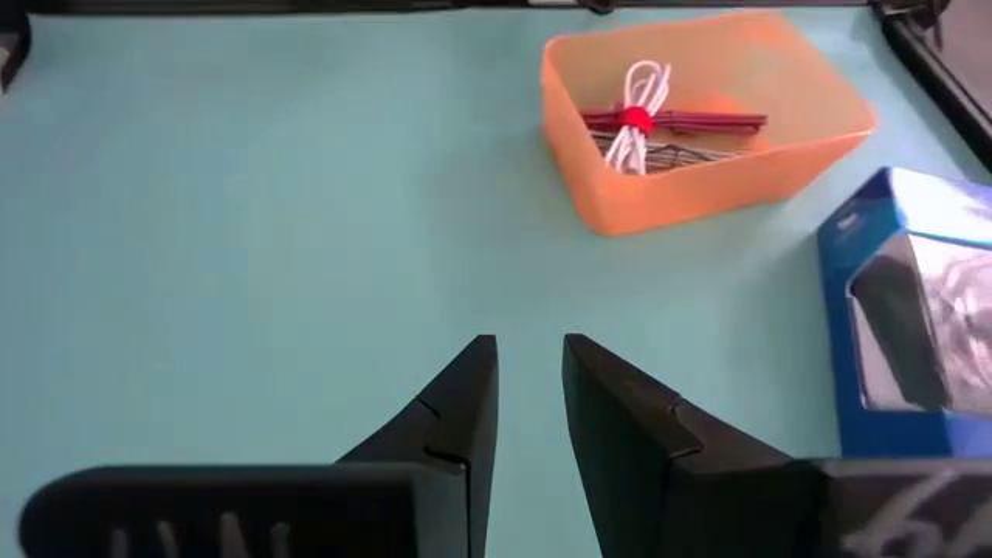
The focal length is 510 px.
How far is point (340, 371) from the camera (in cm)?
26.4
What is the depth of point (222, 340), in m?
0.268
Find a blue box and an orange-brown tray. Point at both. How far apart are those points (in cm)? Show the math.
Blue box: at (915, 295), depth ≈ 24.3 cm
Orange-brown tray: at (806, 148), depth ≈ 28.1 cm
Offset in the image plane ≈ 8.6 cm
Depth offset = 28.1 - 24.3 = 3.8 cm
Distance = √(offset in the image plane² + depth offset²) = √(8.6² + 3.8²) = 9.4 cm
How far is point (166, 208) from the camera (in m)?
0.309
